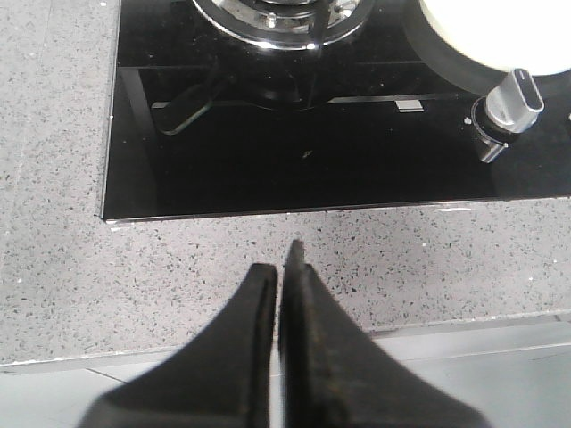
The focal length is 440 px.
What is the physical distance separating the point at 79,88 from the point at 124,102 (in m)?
0.04

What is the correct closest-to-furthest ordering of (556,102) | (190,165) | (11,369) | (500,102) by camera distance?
(11,369)
(190,165)
(500,102)
(556,102)

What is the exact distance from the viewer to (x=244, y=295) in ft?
0.34

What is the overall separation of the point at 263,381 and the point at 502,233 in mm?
296

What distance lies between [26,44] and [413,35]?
13.36 inches

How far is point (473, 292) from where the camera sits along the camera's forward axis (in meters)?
0.30

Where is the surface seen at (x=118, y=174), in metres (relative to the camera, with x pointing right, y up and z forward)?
(-0.121, 0.014, 0.317)

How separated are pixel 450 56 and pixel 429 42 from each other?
0.02 m

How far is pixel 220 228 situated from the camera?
30.7 cm

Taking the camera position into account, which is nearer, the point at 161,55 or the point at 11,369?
the point at 11,369

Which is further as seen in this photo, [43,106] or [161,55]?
[161,55]

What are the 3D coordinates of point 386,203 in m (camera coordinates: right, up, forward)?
(0.075, -0.007, 0.325)

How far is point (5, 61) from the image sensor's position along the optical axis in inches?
14.10

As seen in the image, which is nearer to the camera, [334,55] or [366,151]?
[366,151]

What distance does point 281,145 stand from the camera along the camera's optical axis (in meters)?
0.34

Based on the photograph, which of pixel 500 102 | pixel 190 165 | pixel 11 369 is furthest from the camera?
pixel 500 102

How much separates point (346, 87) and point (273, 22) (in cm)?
8.7

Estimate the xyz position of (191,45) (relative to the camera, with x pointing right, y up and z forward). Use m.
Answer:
(-0.082, 0.129, 0.379)

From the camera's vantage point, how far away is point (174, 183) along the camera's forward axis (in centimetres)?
31.7

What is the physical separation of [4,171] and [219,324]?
29.8cm

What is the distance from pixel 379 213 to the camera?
32.4cm

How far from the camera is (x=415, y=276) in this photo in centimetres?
30.4

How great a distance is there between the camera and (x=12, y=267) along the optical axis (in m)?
0.28
